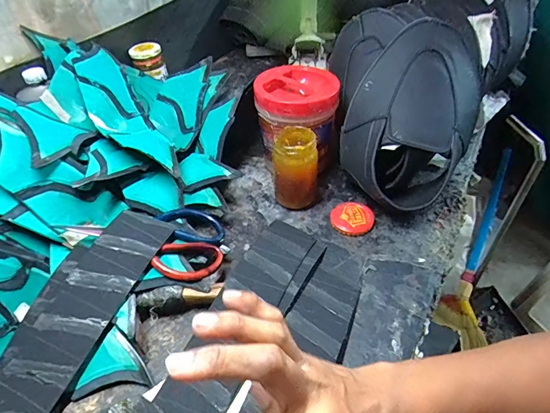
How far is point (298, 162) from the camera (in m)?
0.518
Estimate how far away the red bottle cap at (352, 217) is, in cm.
54.1
